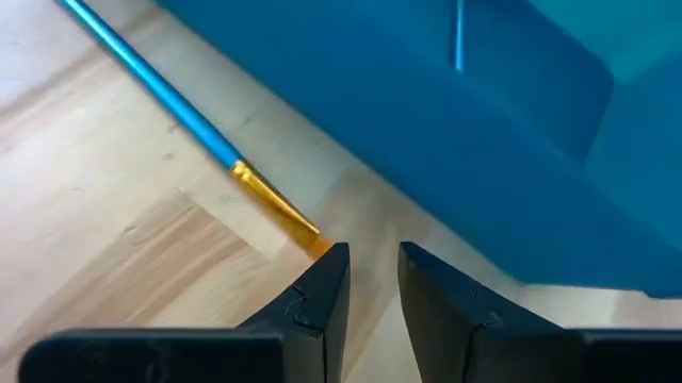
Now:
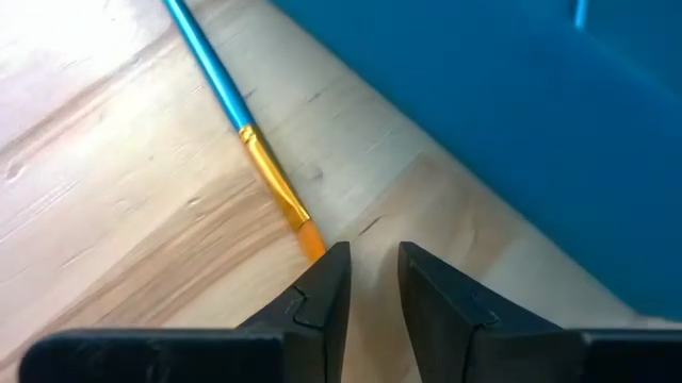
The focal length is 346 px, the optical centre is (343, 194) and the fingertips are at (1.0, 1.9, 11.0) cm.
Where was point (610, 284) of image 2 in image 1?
[499, 262]
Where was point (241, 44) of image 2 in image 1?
[176, 66]
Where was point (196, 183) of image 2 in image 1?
[132, 212]
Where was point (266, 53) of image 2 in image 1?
[198, 79]
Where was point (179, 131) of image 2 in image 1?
[108, 160]
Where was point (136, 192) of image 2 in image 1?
[65, 225]
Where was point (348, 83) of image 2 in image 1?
[277, 108]
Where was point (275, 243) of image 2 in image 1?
[223, 260]
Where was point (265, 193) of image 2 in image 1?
[207, 215]
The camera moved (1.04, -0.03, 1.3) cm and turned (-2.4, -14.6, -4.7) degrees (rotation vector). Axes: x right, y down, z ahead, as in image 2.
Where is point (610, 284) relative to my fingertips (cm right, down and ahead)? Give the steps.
Same point in image 1: (499, 262)
Lens distortion: small
Corrected for the turn = (499, 262) rotated by (2.4, 14.6, 4.7) degrees = (613, 276)
Shift in y = 276 - 284 = -8 px, too small to triangulate
Depth ≈ 11.1 cm
Right of the camera = (x - centre x) × depth / focal length = (610 - 343) × 11.1 / 346 = 8.6 cm
Down from the camera = (y - centre y) × depth / focal length = (284 - 194) × 11.1 / 346 = 2.9 cm
From the fingertips = (right, down, depth) - fingertips = (8.6, 2.9, 11.1) - (1.0, 1.9, 11.0) = (7.6, 1.0, 0.1) cm
Would the fingertips close on that exact spot? no
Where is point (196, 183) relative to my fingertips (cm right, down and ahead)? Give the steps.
Same point in image 1: (132, 212)
Lens distortion: small
Corrected for the turn = (132, 212) rotated by (2.4, 14.6, 4.7) degrees = (239, 184)
Shift in x = 239 - 196 = 43 px
Pixels from centre = 239 - 343 = -104 px
Depth = (focal length × move right - pixels from centre × move ahead) / shift = (346 × 1.04 - (-104) × 1.3) / 43 = (359.84 - (-135.2)) / 43 = 495.04 / 43 = 11.5 cm
Right of the camera = (x - centre x) × depth / focal length = (196 - 343) × 11.5 / 346 = -4.9 cm
Down from the camera = (y - centre y) × depth / focal length = (183 - 194) × 11.5 / 346 = -0.4 cm
From the fingertips = (right, down, depth) - fingertips = (-4.9, -0.4, 11.5) - (1.0, 1.9, 11.0) = (-5.9, -2.3, 0.5) cm
Would the fingertips close on that exact spot? no
